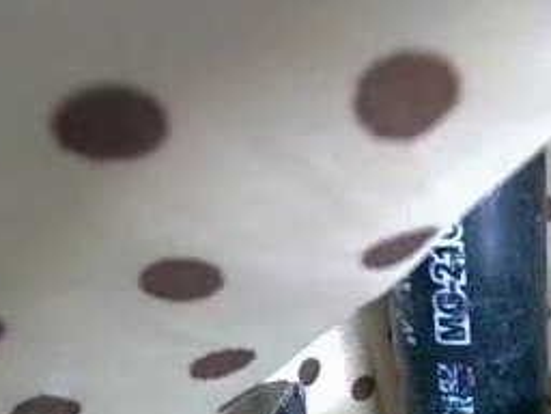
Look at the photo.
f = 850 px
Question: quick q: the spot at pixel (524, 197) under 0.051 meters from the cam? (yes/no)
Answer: No.

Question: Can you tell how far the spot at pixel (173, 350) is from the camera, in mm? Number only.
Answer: 68

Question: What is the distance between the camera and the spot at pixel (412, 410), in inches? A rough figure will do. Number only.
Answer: 4

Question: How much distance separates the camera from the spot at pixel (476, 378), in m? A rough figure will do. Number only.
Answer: 0.09

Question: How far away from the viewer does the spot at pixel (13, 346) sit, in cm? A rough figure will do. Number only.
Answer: 6

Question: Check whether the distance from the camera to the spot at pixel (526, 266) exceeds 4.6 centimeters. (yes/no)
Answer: Yes.

